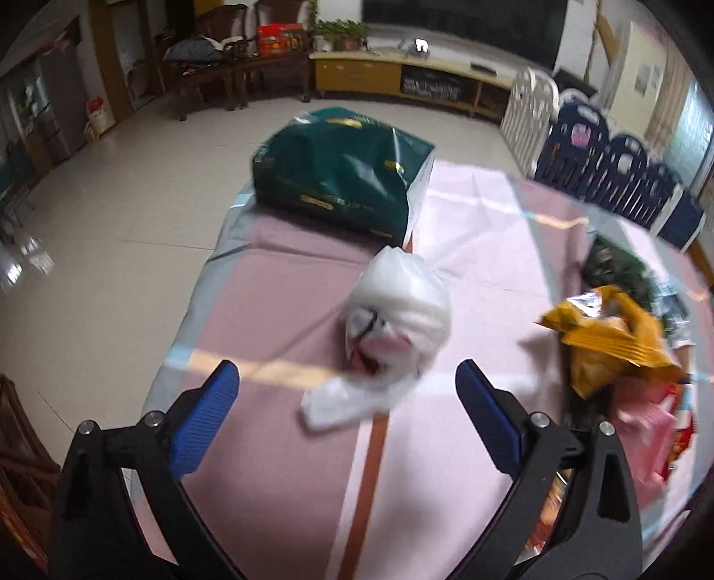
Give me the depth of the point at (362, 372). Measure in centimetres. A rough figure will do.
Around 15 centimetres
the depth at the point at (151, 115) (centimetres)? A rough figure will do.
Around 216 centimetres
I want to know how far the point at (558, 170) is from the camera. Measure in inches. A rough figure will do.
Around 40 inches
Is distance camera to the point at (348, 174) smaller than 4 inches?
No
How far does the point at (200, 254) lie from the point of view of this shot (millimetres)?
Around 939 millimetres
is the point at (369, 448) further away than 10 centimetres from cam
Yes
